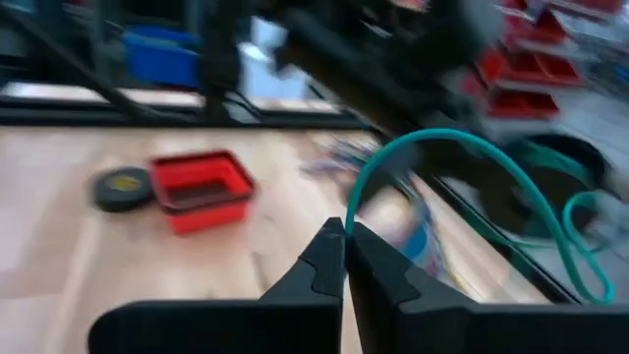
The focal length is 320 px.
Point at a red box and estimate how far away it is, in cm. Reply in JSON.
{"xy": [203, 187], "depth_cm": 45.8}
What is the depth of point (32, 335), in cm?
26.1
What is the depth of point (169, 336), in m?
0.035
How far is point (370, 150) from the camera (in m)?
0.655
